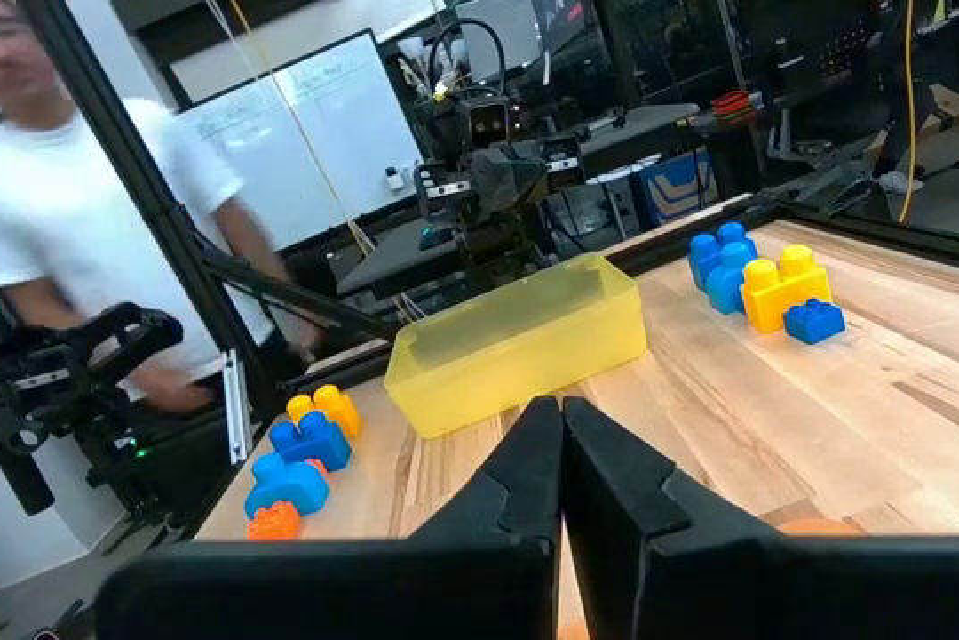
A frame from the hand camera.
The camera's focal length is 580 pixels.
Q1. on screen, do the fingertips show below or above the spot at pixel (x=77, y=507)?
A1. In the image, the fingertips are above the spot at pixel (x=77, y=507).

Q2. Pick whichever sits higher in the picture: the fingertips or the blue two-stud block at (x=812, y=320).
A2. The blue two-stud block at (x=812, y=320) is higher in the picture.

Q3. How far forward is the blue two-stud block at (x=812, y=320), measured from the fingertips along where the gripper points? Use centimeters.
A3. Still 32.9 centimeters.

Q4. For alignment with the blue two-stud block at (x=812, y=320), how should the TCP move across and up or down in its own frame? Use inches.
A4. The in-plane displacement from the gripper axis to the blue two-stud block at (x=812, y=320) amounts to 8.9 inches right and 4.0 inches down.

